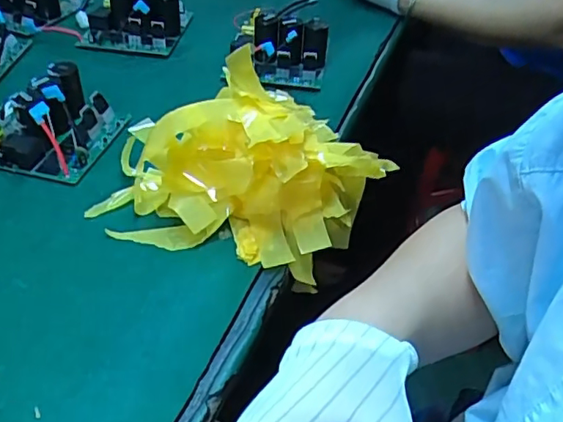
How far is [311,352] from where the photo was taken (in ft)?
0.899

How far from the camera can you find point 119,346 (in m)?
0.409

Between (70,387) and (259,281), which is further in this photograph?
(259,281)

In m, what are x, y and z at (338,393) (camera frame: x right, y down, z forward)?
(0.024, 0.078, 0.242)

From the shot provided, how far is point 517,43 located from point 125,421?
2.409 ft

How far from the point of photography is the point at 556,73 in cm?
95.8

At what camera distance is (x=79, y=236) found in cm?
48.5

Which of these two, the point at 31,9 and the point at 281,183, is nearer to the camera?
the point at 281,183

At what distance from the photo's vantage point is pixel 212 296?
0.445m

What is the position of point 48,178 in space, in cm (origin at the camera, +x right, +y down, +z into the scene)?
(-21.8, -3.0, 53.4)

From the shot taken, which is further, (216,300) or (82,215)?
(82,215)

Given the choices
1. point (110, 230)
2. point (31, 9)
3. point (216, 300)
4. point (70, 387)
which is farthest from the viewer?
point (31, 9)

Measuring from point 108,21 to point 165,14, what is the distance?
0.251 feet

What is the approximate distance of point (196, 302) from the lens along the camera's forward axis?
439 millimetres

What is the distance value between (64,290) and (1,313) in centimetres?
4.6

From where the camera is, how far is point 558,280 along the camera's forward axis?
0.294m

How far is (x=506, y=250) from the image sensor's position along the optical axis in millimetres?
323

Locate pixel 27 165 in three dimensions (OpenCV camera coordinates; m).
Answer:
(-0.239, -0.042, 0.538)

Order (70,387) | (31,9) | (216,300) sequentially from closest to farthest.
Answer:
(70,387) < (216,300) < (31,9)

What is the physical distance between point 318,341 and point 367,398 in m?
0.043

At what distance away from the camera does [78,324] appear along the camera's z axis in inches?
16.61

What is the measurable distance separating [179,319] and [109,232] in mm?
112

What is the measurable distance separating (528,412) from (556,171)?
118 mm
